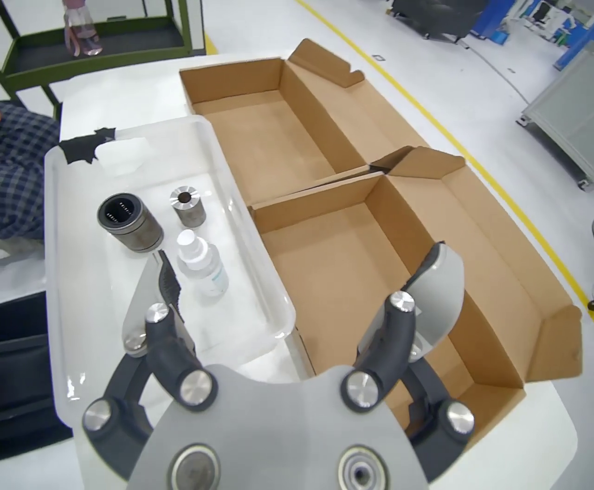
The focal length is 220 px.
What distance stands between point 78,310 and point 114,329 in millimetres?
54

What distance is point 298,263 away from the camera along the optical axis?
0.33m

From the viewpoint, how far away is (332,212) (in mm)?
372

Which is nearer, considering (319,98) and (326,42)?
(319,98)

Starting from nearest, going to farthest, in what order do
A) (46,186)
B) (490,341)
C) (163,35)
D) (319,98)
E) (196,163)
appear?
1. (46,186)
2. (490,341)
3. (196,163)
4. (319,98)
5. (163,35)

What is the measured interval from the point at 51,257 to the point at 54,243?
0.61 inches

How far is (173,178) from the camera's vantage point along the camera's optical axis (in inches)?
14.15

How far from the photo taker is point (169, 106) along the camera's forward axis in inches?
17.20

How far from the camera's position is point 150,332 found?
7.6 centimetres

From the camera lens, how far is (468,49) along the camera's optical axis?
288.6 cm

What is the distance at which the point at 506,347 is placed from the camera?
241 mm

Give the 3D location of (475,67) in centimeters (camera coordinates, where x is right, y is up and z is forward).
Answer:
(240.6, 218.2, 257.4)

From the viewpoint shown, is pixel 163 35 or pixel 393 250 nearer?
pixel 393 250

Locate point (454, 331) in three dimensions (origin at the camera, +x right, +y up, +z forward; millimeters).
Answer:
(230, -131, 294)

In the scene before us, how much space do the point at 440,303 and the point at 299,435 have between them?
0.07m

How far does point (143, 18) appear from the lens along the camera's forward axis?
861 mm

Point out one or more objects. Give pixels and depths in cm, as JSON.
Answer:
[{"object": "bottle", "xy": [204, 264], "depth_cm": 20.4}]

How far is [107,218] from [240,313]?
19.6 cm
